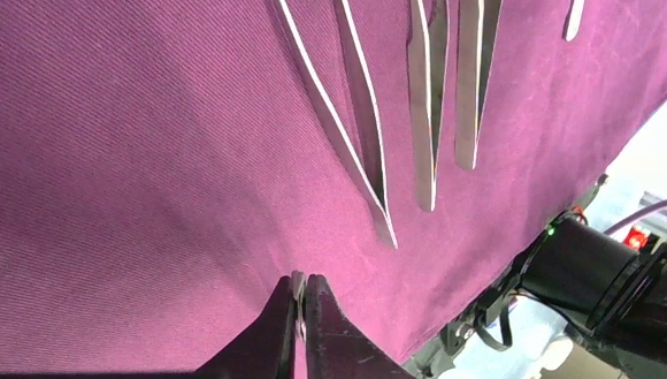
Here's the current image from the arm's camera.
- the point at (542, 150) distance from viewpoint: 0.304 m
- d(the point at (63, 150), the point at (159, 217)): 0.032 m
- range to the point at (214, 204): 0.135 m
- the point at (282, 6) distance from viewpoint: 0.118 m
